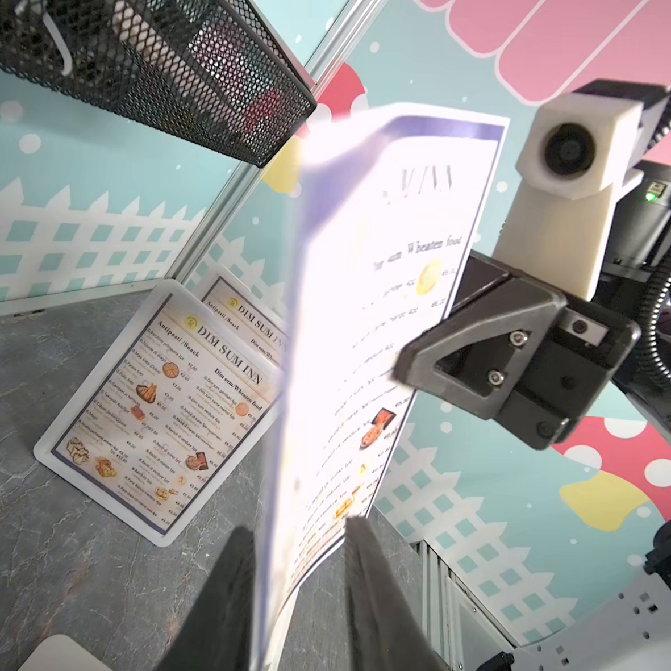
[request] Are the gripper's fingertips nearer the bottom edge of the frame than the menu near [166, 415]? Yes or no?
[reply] Yes.
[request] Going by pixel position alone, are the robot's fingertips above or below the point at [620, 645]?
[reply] Above.
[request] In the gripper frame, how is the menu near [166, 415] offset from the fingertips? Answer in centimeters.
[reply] 12.9 cm to the left, 15.6 cm down, 24.4 cm forward.
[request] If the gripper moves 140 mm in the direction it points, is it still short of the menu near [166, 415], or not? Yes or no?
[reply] Yes.
